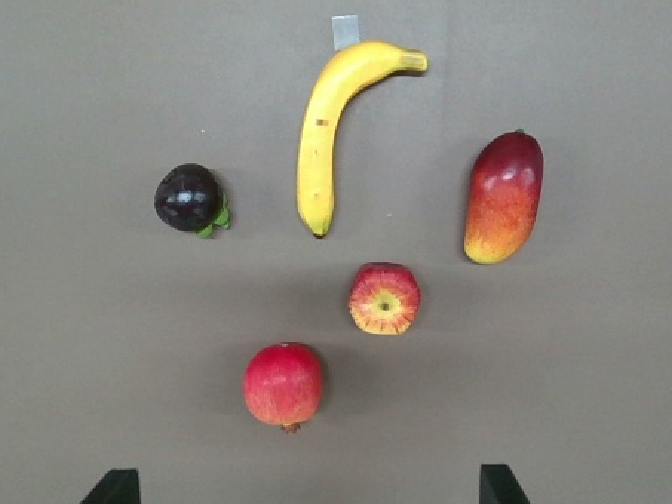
**If the apple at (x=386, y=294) and the uniformly red round fruit at (x=284, y=374) traded places, would the uniformly red round fruit at (x=284, y=374) then be on the right or left of the apple in the photo?**
right

**With left and right reversed by mistake, which of the apple or the uniformly red round fruit at (x=284, y=374) would be picked as 'the one on the right'?**
the uniformly red round fruit

**If objects were handed over in order from the top of the image to the bottom, which of the uniformly red round fruit at (x=284, y=374) or the apple would be handed over last?**
the uniformly red round fruit

**With a gradient filter shading the lower part of the frame, which of the uniformly red round fruit at (x=284, y=374) or the apple receives heavier shading?**
the uniformly red round fruit

